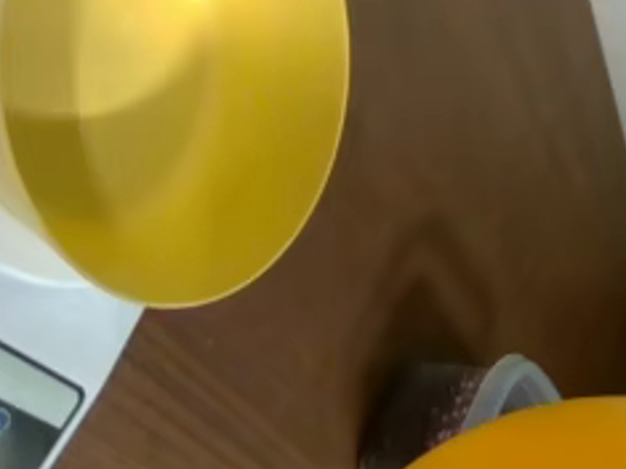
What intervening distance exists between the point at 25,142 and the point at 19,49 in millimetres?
24

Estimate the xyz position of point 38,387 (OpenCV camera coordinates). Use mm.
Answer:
(-88, 49, 275)

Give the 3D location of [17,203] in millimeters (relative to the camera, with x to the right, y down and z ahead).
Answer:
(-66, -6, 197)

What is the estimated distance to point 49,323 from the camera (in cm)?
27.3

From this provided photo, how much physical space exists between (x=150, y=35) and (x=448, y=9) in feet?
0.855

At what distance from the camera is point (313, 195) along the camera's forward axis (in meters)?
0.265

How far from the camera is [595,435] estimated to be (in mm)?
84

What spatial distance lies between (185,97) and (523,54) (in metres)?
0.348

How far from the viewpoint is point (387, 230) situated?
471 millimetres

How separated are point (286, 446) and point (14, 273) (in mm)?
215

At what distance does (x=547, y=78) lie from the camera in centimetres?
60.6

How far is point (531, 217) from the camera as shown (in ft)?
2.045

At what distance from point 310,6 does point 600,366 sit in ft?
2.166

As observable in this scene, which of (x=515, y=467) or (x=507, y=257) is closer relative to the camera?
(x=515, y=467)

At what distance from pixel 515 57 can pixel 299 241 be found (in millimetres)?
232

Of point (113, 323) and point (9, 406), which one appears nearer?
point (9, 406)

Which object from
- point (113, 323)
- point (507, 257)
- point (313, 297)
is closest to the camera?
point (113, 323)

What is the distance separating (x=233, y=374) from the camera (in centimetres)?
38.6

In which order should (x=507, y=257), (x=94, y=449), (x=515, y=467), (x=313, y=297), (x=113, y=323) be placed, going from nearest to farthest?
(x=515, y=467), (x=113, y=323), (x=94, y=449), (x=313, y=297), (x=507, y=257)

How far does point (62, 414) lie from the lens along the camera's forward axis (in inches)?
11.20

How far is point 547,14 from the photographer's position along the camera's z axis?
0.587 m

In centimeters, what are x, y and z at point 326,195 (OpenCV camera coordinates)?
(0.7, -1.8, 42.0)

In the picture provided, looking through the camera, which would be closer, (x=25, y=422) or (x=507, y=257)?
(x=25, y=422)
